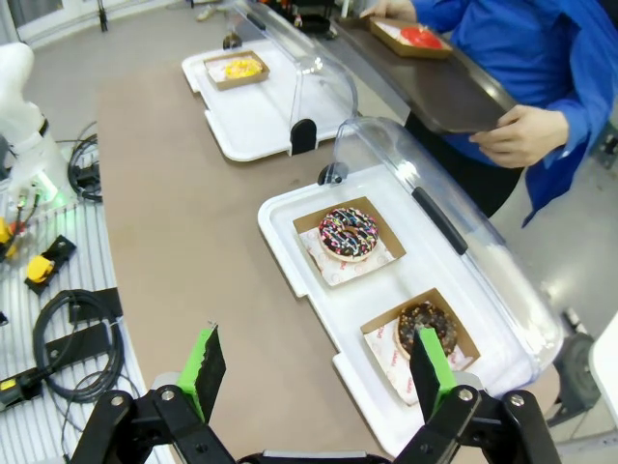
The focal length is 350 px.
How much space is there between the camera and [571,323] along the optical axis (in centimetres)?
152.2

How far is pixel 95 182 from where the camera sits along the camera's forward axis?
0.767 m

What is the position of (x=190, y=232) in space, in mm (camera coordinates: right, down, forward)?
(-198, -12, 562)

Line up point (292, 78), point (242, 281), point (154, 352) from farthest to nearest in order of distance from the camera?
1. point (292, 78)
2. point (242, 281)
3. point (154, 352)

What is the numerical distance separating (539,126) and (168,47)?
3.007 meters

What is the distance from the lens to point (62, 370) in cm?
52.6

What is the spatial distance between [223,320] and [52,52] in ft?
12.689

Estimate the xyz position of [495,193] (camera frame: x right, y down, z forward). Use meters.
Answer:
(0.442, -0.109, 0.748)

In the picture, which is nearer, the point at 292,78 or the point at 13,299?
the point at 13,299

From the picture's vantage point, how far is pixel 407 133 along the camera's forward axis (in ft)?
1.575

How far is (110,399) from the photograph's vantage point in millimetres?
85

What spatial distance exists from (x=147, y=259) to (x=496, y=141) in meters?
0.553

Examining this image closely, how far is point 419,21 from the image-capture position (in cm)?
68.6

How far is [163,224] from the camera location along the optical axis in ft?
1.857

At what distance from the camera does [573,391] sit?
3.141ft

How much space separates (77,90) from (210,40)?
3.921 feet

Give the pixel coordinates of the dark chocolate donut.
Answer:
(427, 322)

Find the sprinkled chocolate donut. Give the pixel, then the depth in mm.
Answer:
(349, 232), 540 mm

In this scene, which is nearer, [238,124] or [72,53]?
[238,124]
